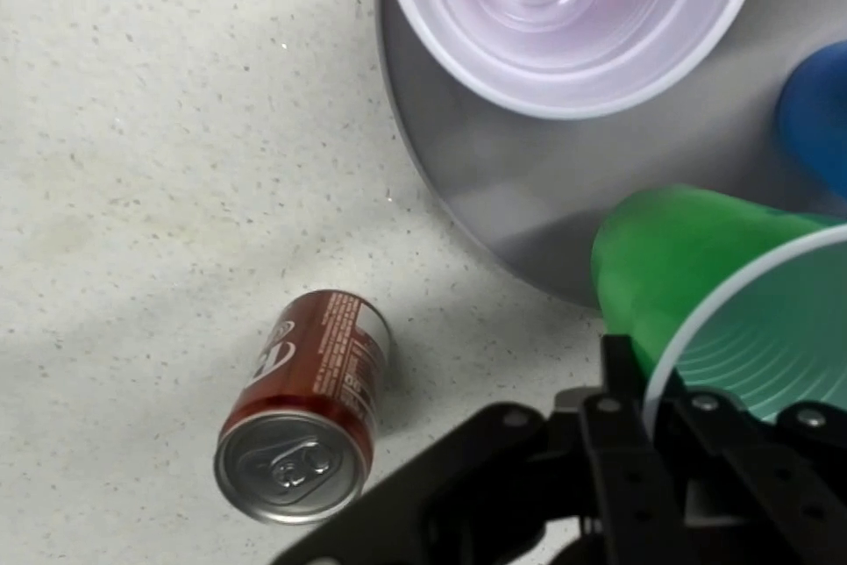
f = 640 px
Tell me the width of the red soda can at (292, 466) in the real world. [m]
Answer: About 0.052 m.
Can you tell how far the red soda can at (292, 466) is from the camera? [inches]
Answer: About 9.2 in.
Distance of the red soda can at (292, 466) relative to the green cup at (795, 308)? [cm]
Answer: About 18.4 cm.
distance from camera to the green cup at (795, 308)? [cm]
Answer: About 20.8 cm.
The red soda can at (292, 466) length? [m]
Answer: About 0.108 m.
